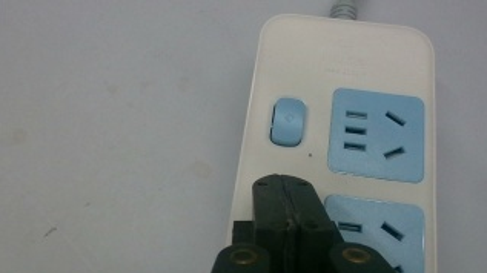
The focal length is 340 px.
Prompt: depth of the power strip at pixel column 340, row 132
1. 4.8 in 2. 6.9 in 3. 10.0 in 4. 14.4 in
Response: 1. 4.8 in

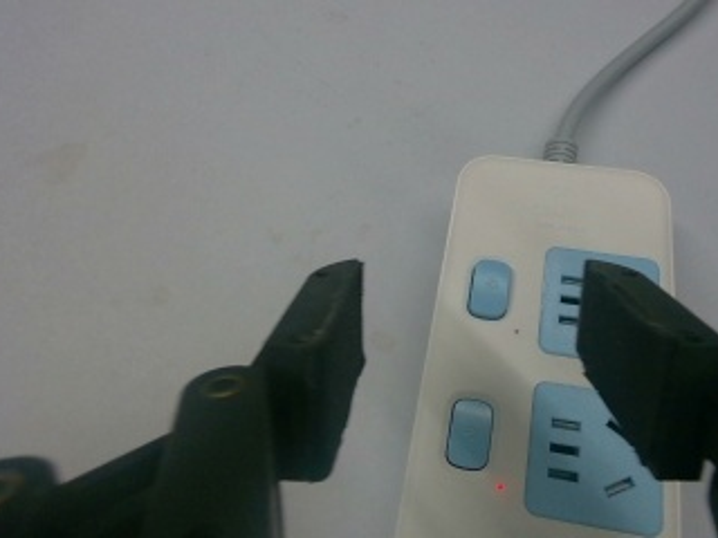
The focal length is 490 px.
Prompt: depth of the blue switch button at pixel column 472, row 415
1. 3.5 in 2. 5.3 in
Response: 2. 5.3 in

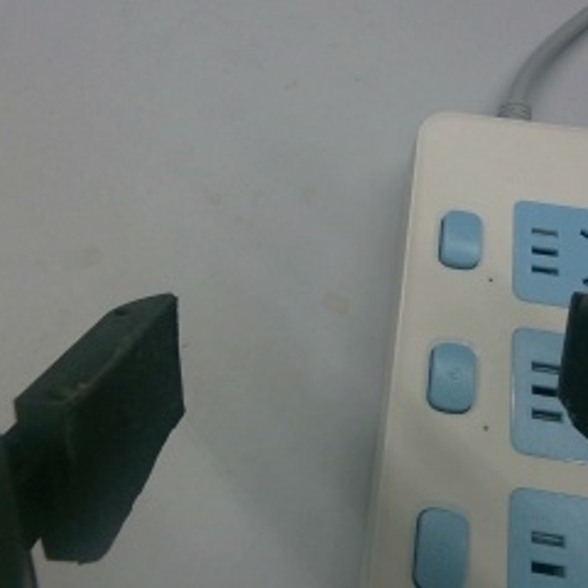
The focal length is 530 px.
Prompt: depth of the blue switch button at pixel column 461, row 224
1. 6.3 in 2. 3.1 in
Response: 1. 6.3 in

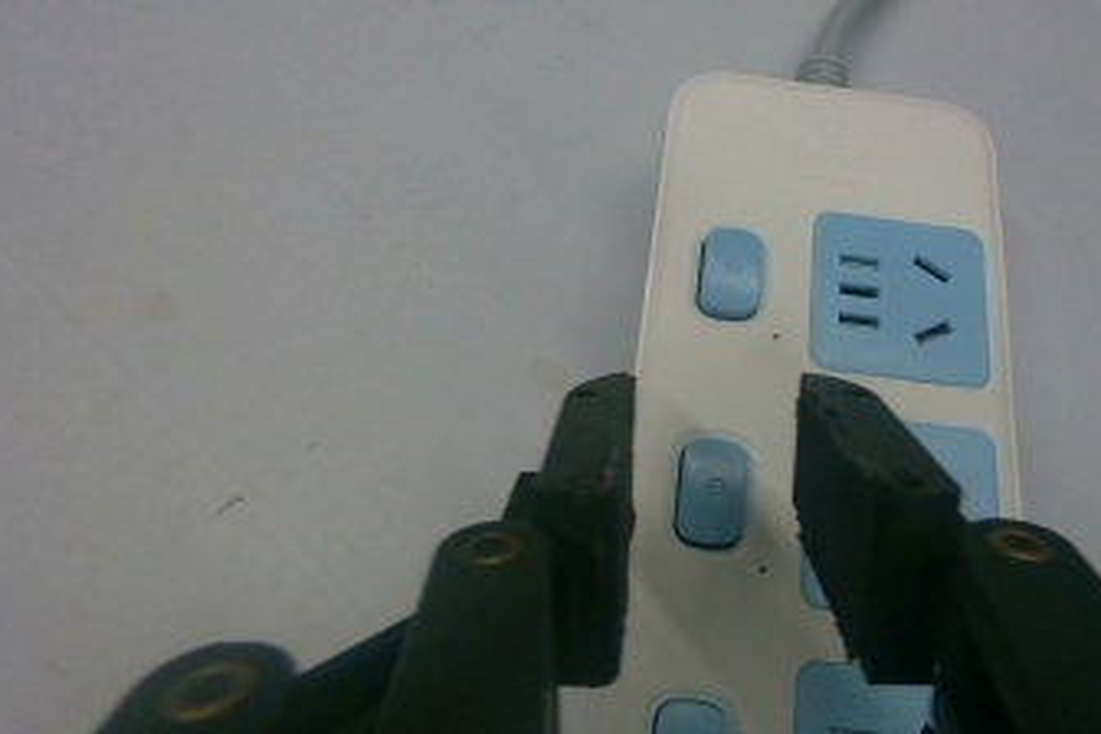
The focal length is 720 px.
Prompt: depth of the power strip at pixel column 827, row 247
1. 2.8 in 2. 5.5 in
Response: 2. 5.5 in

